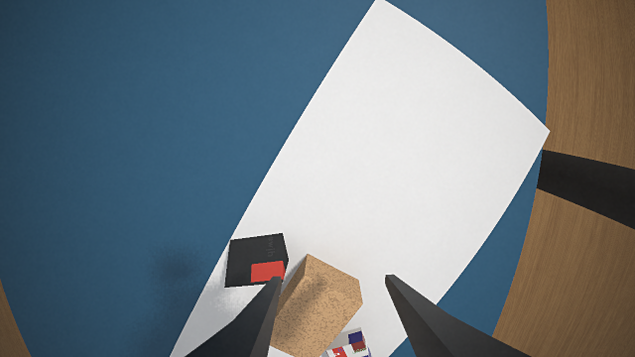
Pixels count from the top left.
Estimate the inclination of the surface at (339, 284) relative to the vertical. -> 0°
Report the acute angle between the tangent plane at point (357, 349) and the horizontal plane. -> 0°
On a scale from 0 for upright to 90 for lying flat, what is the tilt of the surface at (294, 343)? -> 90°
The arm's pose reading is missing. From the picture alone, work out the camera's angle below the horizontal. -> 79°
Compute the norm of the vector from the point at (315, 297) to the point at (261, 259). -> 6 cm
